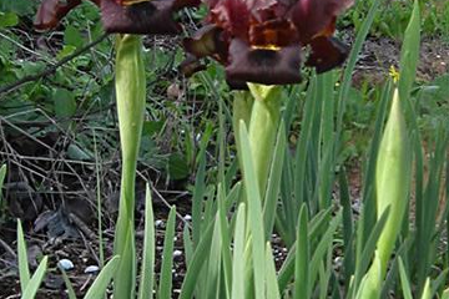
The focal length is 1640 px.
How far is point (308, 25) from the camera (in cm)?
85.1
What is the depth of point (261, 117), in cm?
86.0
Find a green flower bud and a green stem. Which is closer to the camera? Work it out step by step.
Green flower bud: pixel (391, 181), depth ≈ 80.8 cm
Green stem: pixel (126, 241), depth ≈ 90.8 cm
Comparison: 80.8 < 90.8
Closer: green flower bud
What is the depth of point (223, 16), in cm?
85.6
